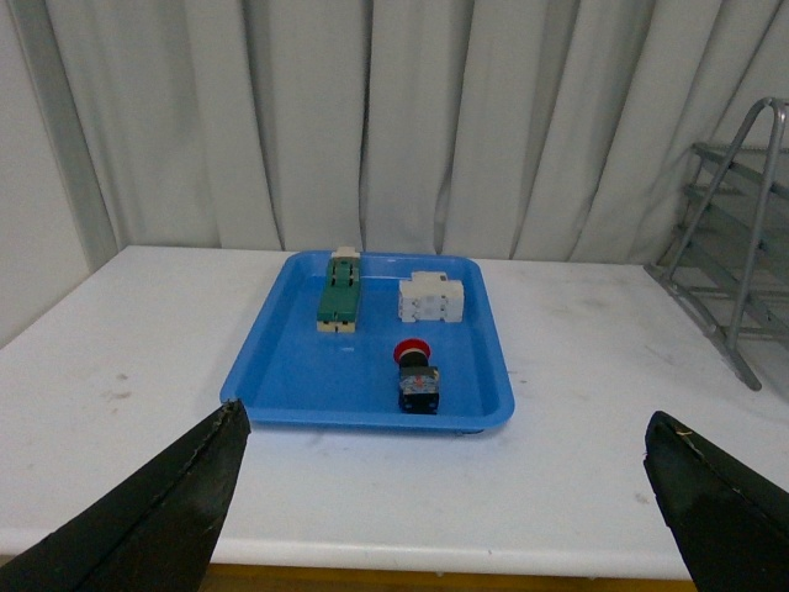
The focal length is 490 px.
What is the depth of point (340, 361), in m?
0.53
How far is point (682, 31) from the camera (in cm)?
54.7
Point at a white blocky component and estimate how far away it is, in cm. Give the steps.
Position in the image: (432, 296)
Endpoints: (400, 296), (464, 296)
Size in pixels = 464 - 400 = 64 px
True size: about 7.7 cm
Distance = focal length * true size / size in pixels = 490 * 7.7 / 64 = 59.0 cm
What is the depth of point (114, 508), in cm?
6.9
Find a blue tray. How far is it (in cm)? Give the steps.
Position in the image: (297, 375)
Endpoints: (248, 335), (499, 346)
Size in pixels = sqrt((499 - 248)^2 + (346 - 335)^2) = 251 px
True size: about 25.8 cm
Distance = focal length * true size / size in pixels = 490 * 25.8 / 251 = 50.4 cm
